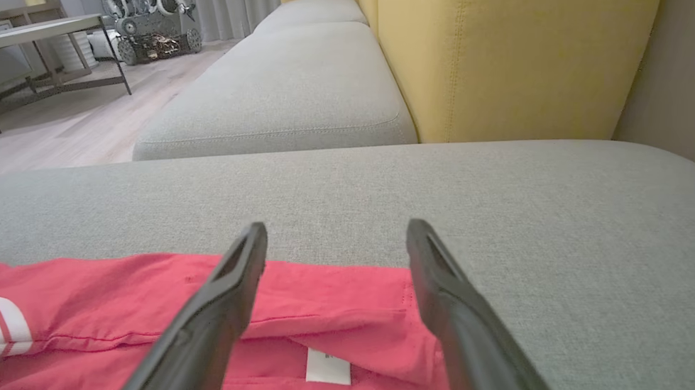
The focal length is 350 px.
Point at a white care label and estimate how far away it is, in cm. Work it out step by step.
Pixel: (326, 368)
Edge pixels: (307, 364), (350, 368)
Size in pixels = sqrt((350 - 307)^2 + (368 - 364)^2) = 43 px
Actual size: about 2.6 cm
Distance = focal length * actual size / size in pixels = 350 * 2.6 / 43 = 21.2 cm
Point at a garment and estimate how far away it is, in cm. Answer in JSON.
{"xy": [20, 341], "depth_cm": 22.6}
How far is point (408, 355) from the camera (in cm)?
18.7
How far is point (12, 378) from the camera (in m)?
0.22
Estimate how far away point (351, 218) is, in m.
0.33
